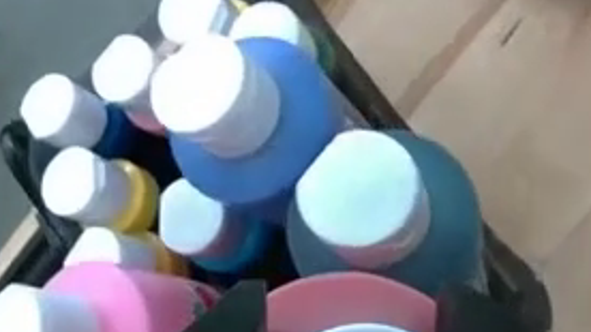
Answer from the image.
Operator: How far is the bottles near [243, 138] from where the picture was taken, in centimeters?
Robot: 17.9 cm.
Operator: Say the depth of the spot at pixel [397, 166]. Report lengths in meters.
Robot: 0.158 m.
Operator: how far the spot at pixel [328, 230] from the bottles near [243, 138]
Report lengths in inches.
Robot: 1.4 in.
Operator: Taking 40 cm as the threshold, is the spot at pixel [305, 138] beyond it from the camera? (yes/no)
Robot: No.
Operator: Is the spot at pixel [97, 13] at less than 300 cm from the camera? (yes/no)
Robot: Yes.
